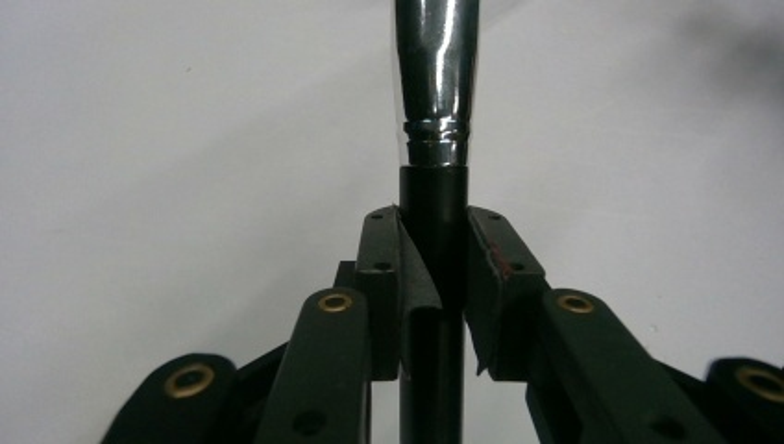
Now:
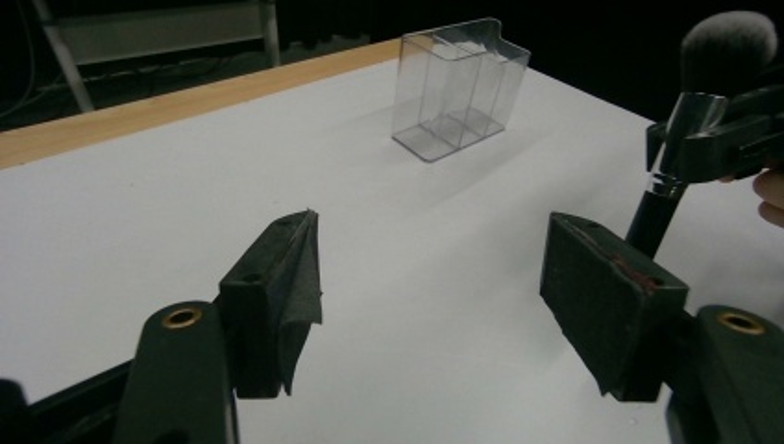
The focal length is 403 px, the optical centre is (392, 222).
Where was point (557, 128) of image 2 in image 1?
out of view
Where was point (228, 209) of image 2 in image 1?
[121, 80]
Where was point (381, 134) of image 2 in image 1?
out of view
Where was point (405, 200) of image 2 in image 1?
[375, 65]
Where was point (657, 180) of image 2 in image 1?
moved
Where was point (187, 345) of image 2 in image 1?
on the gripper
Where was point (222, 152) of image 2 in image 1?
out of view
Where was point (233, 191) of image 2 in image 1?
[129, 50]
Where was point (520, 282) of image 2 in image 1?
[519, 185]
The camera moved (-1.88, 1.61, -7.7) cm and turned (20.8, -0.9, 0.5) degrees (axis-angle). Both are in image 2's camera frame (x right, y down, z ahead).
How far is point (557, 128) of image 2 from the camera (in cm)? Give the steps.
Match in image 1: out of view, so can't triangulate
Depth by eye ≈ 47.0 cm
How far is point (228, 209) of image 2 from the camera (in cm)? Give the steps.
Match in image 1: (121, 80)
Lens distortion: small
With the camera's turn undone = (121, 80) rotated by (-20.8, 0.9, -0.5) degrees = (144, 235)
Parallax in x = 144 - 228 = -84 px
Pixels from centre = 144 - 392 = -248 px
Depth = (focal length · move right - pixels from centre · move ahead) / parallax = (403 · (-1.88) - (-248) · (-7.7)) / (-84) = (-757.64 - 1909.6) / (-84) = -2667.24 / (-84) = 31.8 cm
